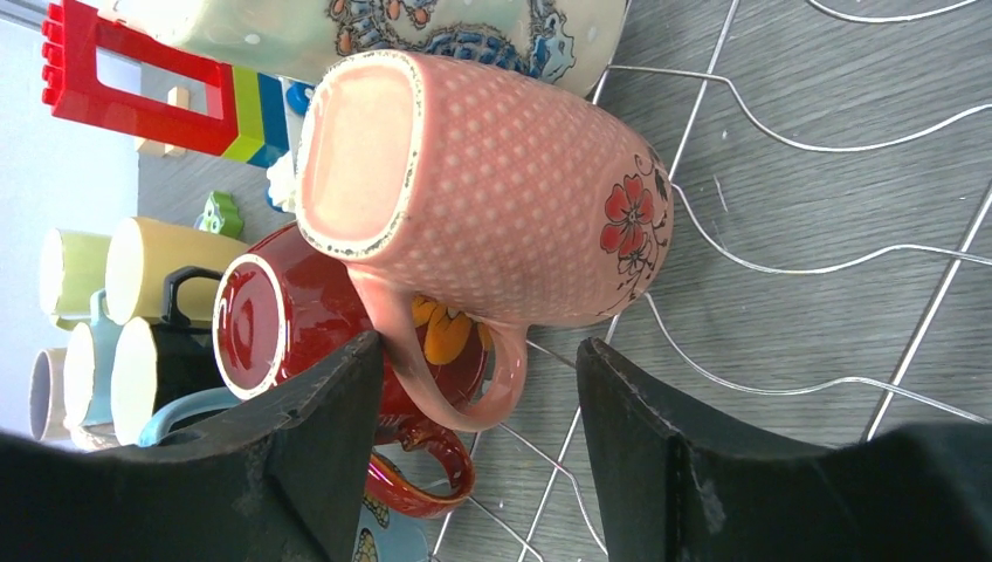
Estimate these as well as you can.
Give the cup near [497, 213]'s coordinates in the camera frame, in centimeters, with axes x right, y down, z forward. 0.2, -1.8, 12.4
